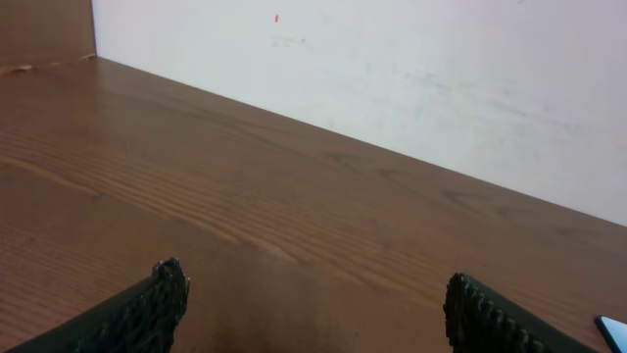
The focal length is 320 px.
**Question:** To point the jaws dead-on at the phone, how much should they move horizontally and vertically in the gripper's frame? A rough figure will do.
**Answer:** 327 millimeters to the right, 231 millimeters down

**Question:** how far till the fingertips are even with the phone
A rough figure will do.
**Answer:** 169 millimeters

